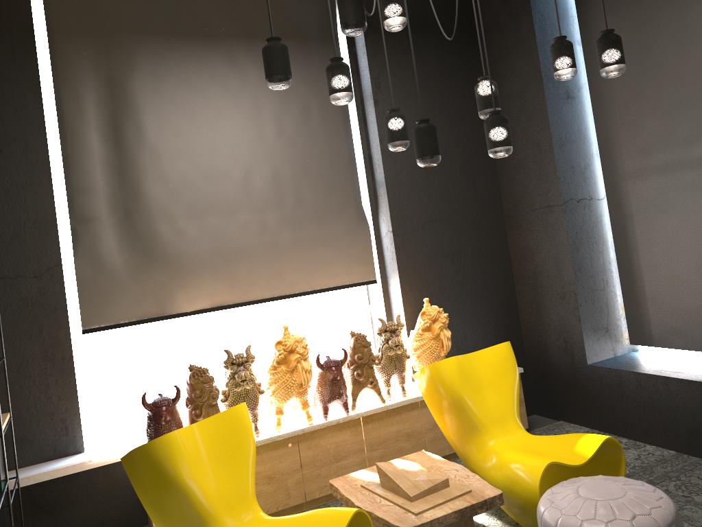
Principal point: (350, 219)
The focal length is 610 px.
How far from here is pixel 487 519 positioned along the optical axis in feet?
11.1

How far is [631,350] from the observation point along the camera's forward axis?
473 centimetres

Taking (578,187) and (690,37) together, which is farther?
(578,187)

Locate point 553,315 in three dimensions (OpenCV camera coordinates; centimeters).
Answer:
(160, 76, 480)

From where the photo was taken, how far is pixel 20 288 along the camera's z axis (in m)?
3.81

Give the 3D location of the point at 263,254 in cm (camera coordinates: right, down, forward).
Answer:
(-65, 26, 449)

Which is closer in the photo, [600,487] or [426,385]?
[600,487]

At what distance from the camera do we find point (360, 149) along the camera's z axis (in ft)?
16.3

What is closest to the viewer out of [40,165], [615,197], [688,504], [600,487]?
[600,487]

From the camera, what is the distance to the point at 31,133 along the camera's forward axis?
3.93 metres

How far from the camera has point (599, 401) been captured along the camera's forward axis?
4.47 metres

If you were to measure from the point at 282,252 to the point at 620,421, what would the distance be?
8.92 feet

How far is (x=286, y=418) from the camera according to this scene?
4.12 meters

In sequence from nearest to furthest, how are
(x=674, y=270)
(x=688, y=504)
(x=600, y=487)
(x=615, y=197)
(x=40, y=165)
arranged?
(x=600, y=487)
(x=688, y=504)
(x=40, y=165)
(x=674, y=270)
(x=615, y=197)

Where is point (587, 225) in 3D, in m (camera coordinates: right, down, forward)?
(1.82, 0.05, 4.67)

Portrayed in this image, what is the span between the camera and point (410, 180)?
4845mm

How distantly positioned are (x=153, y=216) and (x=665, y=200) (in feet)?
11.7

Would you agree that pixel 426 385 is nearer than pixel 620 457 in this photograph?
No

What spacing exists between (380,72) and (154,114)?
69.4 inches

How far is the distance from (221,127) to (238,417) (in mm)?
2201

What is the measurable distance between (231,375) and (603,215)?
10.1ft

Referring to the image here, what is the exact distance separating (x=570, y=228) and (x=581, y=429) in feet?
5.00

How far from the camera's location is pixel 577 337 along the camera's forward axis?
15.1ft
